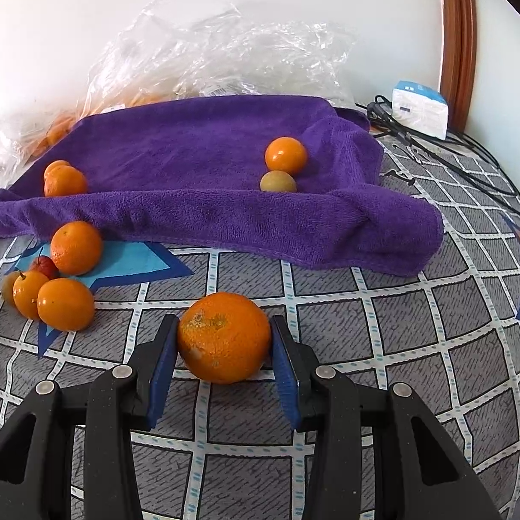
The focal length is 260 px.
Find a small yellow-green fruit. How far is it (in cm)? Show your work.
Position in the image: (278, 182)
Endpoints: (260, 181), (295, 181)
Span in pixels = 295 - 260 = 35 px
Actual span ~ 2.4 cm
Distance from the camera = focal length * actual span / span in pixels = 260 * 2.4 / 35 = 17.8 cm
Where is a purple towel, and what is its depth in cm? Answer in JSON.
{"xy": [200, 164], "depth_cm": 23.2}
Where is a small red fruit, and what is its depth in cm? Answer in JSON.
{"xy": [45, 266], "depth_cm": 15.6}
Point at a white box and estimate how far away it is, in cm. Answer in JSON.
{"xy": [419, 109], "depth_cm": 24.9}
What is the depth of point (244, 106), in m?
0.28
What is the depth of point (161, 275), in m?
0.16
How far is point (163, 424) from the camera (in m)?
0.10
